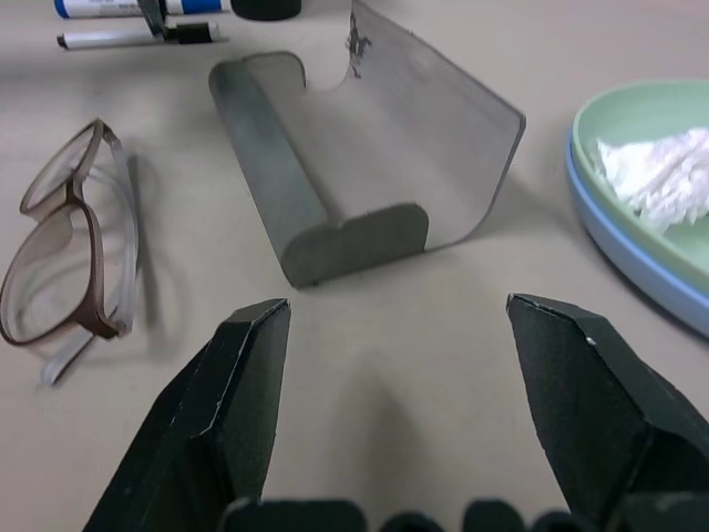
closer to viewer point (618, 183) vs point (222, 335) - point (222, 335)
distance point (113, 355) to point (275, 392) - 0.081 meters
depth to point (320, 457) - 0.122 meters
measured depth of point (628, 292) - 0.165 meters
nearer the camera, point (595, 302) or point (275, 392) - point (275, 392)
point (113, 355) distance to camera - 0.142 meters
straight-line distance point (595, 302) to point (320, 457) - 0.115 meters
